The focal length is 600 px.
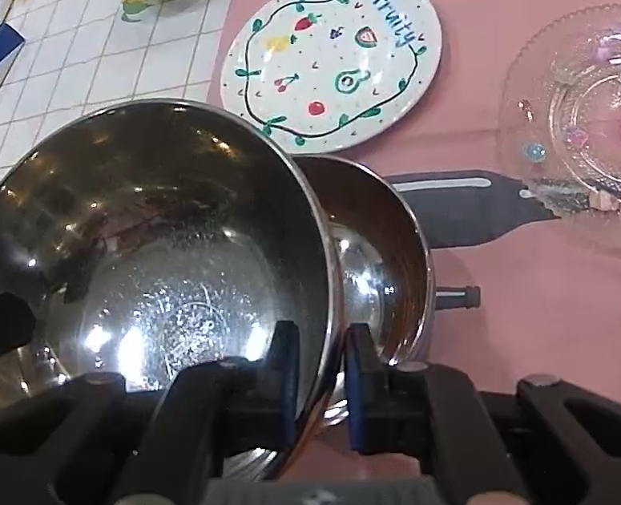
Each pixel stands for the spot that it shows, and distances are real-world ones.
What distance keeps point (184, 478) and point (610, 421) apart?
5.7 centimetres

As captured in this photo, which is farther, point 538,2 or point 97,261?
point 538,2

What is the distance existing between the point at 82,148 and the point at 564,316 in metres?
0.217

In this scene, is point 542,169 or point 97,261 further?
point 542,169

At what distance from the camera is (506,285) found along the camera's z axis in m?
0.277

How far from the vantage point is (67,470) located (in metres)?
0.065

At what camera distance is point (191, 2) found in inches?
17.24

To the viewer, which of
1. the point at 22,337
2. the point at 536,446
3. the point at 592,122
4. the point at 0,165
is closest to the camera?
the point at 536,446

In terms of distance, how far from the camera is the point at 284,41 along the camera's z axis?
379mm

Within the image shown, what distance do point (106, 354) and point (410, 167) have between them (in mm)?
200

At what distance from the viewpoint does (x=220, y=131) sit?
0.497ft

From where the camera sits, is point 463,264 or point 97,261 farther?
point 463,264

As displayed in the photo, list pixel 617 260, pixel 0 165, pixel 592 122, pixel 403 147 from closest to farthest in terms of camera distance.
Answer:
pixel 617 260 < pixel 592 122 < pixel 403 147 < pixel 0 165

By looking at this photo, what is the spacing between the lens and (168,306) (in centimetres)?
17.6

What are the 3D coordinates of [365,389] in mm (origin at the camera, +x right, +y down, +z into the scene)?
(9, 23, 98)

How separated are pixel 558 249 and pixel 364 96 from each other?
141mm

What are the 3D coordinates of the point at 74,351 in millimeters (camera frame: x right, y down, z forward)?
(-72, 31, 173)

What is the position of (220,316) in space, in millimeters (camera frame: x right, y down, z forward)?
(-26, 19, 172)

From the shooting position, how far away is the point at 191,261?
0.579 feet

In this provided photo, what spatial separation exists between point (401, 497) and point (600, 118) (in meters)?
0.284

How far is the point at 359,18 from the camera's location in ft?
1.192

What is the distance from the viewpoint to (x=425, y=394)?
90 millimetres

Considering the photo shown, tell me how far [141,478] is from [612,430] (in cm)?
6.2
